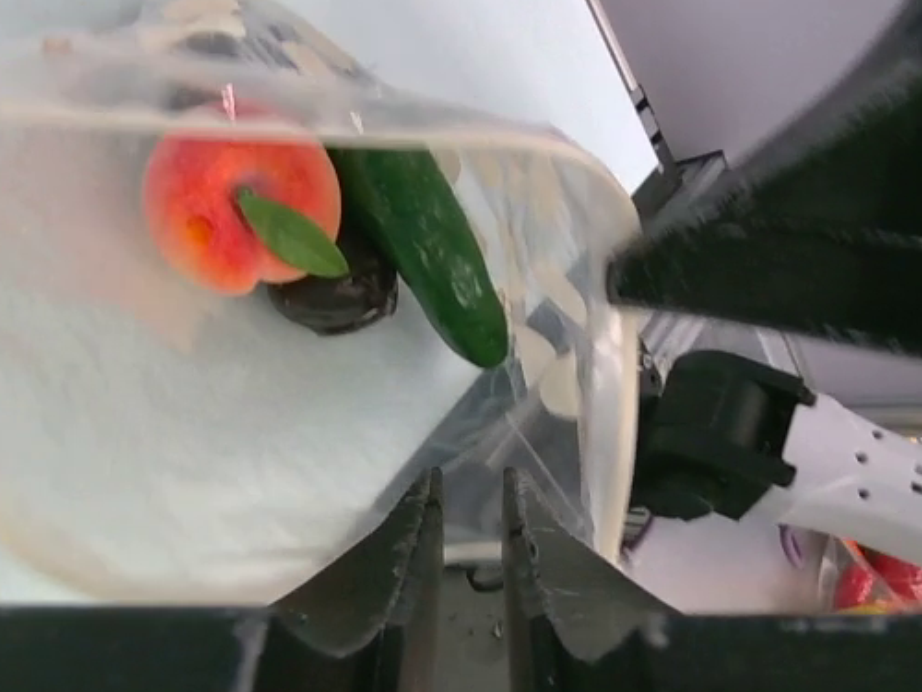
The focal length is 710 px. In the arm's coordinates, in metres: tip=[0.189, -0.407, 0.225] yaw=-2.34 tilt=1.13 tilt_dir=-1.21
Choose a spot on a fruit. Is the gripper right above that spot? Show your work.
Fruit: pixel (198, 176)
Going straight down, the gripper lands at: (143, 461)
Offset right in the image ≈ -0.005 m (measured parallel to the ground, though from here the point appears right of the landing spot)
Offset up in the image ≈ 0.105 m
Image right, in the arm's axes = (cos(yaw), sin(yaw)) = (cos(-2.34), sin(-2.34)) = (-0.696, -0.718)
Image up, in the arm's axes = (-sin(yaw), cos(yaw)) = (0.718, -0.696)
Move = offset right · image right + offset up · image up = -0.005 · (-0.696, -0.718) + 0.105 · (0.718, -0.696) = (0.079, -0.069) m
Target = tip + move = (0.189, -0.407) + (0.079, -0.069) = (0.268, -0.476) m
Distance to move = √(0.079² + (-0.069)²) = 0.105 m
Lined up (within 0.02 m)? 0.105 ≥ 0.02, so no
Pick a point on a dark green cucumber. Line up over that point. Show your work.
Dark green cucumber: pixel (397, 194)
Going straight down, the gripper lands at: (143, 461)
Offset right in the image ≈ 0.071 m
Offset up in the image ≈ 0.111 m
Image right, in the arm's axes = (cos(yaw), sin(yaw)) = (cos(-2.34), sin(-2.34)) = (-0.696, -0.718)
Image up, in the arm's axes = (-sin(yaw), cos(yaw)) = (0.718, -0.696)
Move = offset right · image right + offset up · image up = 0.071 · (-0.696, -0.718) + 0.111 · (0.718, -0.696) = (0.030, -0.128) m
Target = tip + move = (0.189, -0.407) + (0.030, -0.128) = (0.219, -0.535) m
Distance to move = √(0.030² + (-0.128)²) = 0.131 m
Lined up already (within 0.02 m)? 0.131 ≥ 0.02, so no
